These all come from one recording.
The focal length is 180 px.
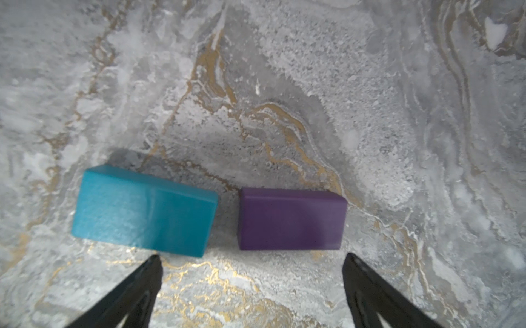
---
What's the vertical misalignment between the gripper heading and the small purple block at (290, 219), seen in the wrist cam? Up 0.6 inches.
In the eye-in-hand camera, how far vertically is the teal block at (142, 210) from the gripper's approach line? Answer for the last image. Up 1.2 inches.
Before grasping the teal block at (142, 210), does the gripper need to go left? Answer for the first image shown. Yep.
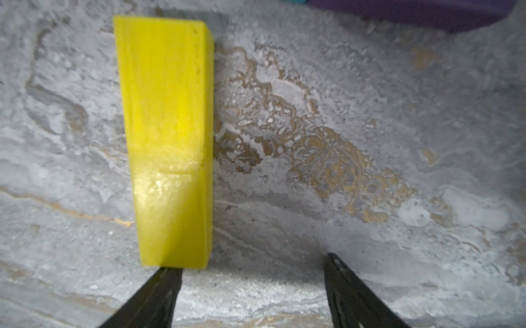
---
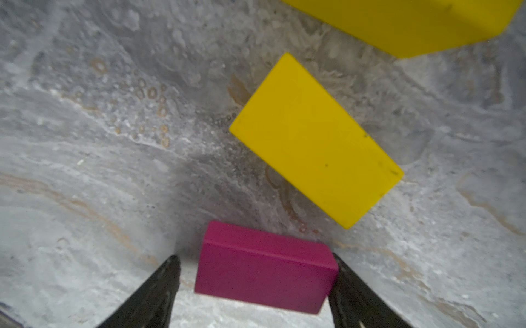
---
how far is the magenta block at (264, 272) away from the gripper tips About 0.6 inches.
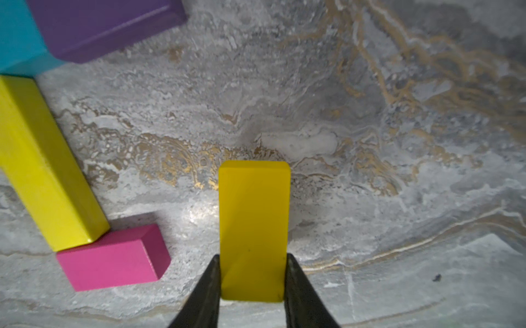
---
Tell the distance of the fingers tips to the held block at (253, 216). About 1.3 inches.
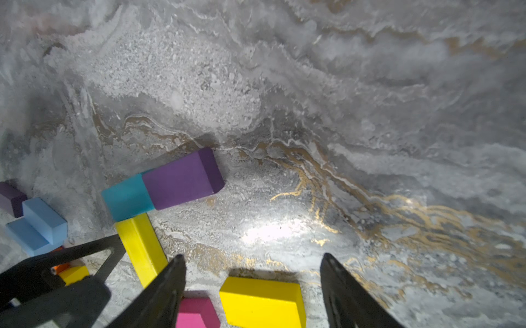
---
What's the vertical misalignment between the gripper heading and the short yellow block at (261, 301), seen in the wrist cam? Down 2.1 inches.
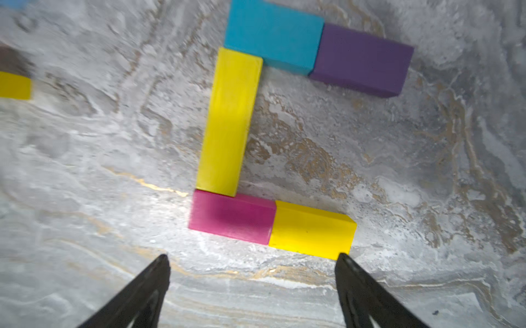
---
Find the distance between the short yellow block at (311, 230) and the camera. About 5.3 inches.
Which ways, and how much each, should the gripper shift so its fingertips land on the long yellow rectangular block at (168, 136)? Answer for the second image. Left 1.3 inches, up 2.6 inches, forward 0.0 inches.
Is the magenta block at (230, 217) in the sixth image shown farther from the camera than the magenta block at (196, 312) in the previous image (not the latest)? Nope.
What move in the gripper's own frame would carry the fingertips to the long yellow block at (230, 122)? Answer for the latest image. Left 0.7 inches, up 2.1 inches, forward 2.3 inches.
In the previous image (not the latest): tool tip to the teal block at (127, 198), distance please About 5.0 inches.
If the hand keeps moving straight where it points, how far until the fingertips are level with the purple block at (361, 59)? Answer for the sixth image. About 2.9 inches.
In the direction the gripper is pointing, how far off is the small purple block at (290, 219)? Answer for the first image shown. About 0.6 inches.
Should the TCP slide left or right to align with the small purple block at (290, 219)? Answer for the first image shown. Right.
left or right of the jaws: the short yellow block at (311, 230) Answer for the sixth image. Right.
